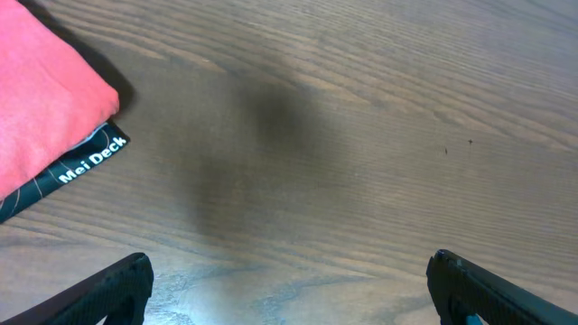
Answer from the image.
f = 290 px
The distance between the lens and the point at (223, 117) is 11.3 in.
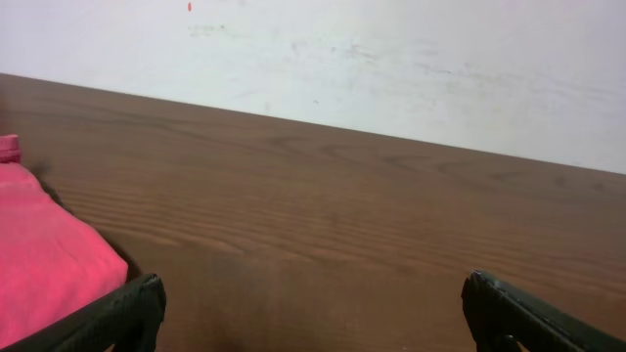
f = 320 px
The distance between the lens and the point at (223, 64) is 21.9 in.
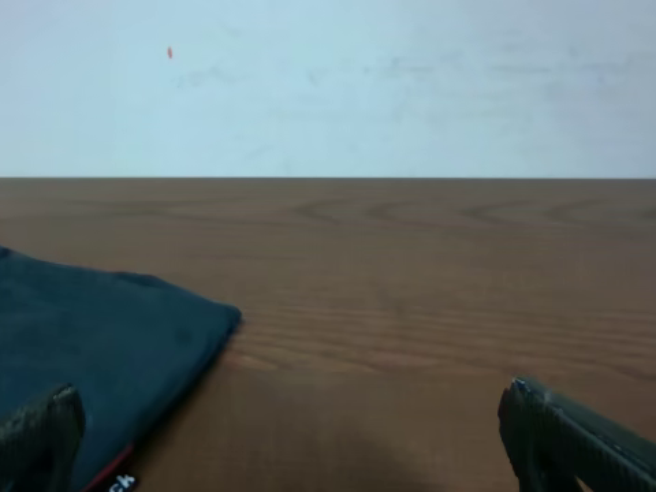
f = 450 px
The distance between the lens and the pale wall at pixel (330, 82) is 21.7 in.
